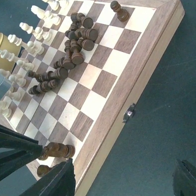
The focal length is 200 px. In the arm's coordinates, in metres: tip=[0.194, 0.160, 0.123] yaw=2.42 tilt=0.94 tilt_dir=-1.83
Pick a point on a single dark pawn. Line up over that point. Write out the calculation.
Single dark pawn: pixel (119, 10)
Spot straight below the gripper: (186, 173)
Offset right in the image ~ -0.051 m
Offset up in the image ~ 0.194 m
Image right, in the arm's axes = (cos(yaw), sin(yaw)) = (cos(2.42), sin(2.42)) = (-0.751, 0.661)
Image up, in the arm's axes = (-sin(yaw), cos(yaw)) = (-0.661, -0.751)
Move = offset right * image right + offset up * image up = -0.051 * (-0.751, 0.661) + 0.194 * (-0.661, -0.751) = (-0.090, -0.179) m
Goal = tip + move = (0.194, 0.160) + (-0.090, -0.179) = (0.104, -0.019) m
Distance to move = sqrt((-0.090)**2 + (-0.179)**2) = 0.200 m
Already lined up (within 0.02 m)? 0.200 >= 0.02, so no
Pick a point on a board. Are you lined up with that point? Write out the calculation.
Board: pixel (110, 110)
Spot straight below the gripper: (186, 173)
Offset right in the image ~ -0.074 m
Offset up in the image ~ 0.071 m
Image right, in the arm's axes = (cos(yaw), sin(yaw)) = (cos(2.42), sin(2.42)) = (-0.751, 0.661)
Image up, in the arm's axes = (-sin(yaw), cos(yaw)) = (-0.661, -0.751)
Move = offset right * image right + offset up * image up = -0.074 * (-0.751, 0.661) + 0.071 * (-0.661, -0.751) = (0.009, -0.102) m
Goal = tip + move = (0.194, 0.160) + (0.009, -0.102) = (0.203, 0.058) m
Distance to move = sqrt(0.009**2 + (-0.102)**2) = 0.102 m
Lined up (within 0.02 m)? 0.102 >= 0.02, so no
